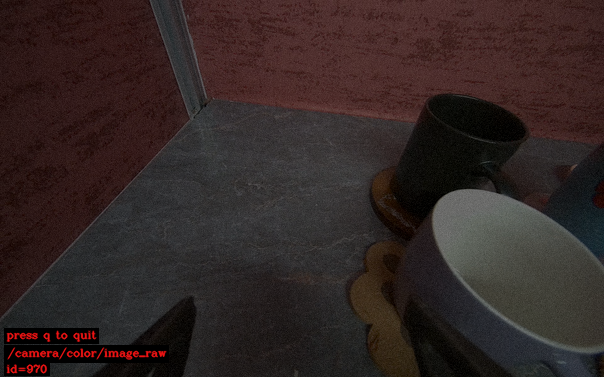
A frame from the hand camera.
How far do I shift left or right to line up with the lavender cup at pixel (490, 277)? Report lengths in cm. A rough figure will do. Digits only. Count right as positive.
14
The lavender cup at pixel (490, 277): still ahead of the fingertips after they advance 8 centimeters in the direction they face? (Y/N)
N.
